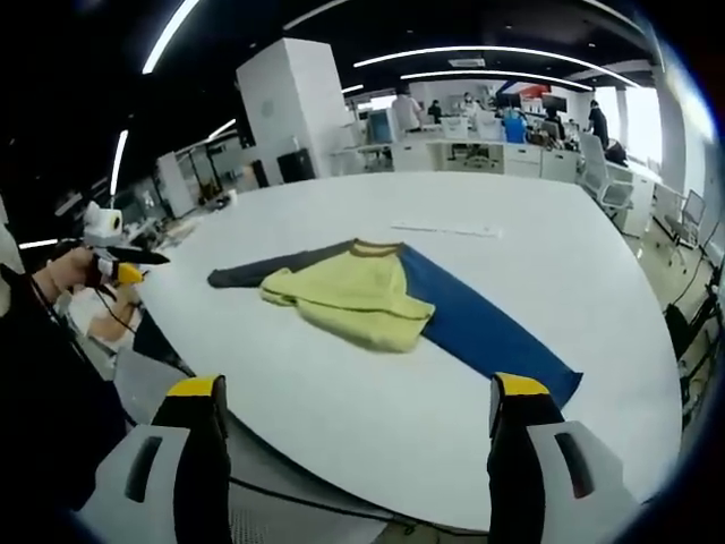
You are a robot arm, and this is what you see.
Prompt: What is the distance between the camera and the dark grey sleeve at (261, 269)? I need it in mm.
Response: 617

Prompt: Please tell me the depth of the blue sleeve at (482, 334) as seen from the camera. I need it in mm.
Response: 313

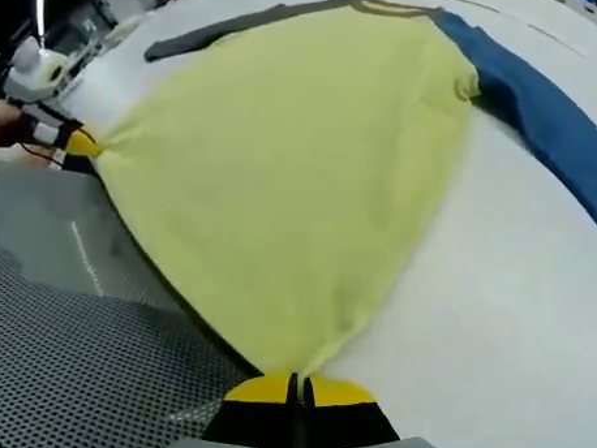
Prompt: What is the distance between the camera and the white table at (502, 331)? I need it in mm.
Response: 98

Prompt: Please tell me the depth of the spot at pixel (295, 266) as seen from the camera. I need it in mm.
Response: 146

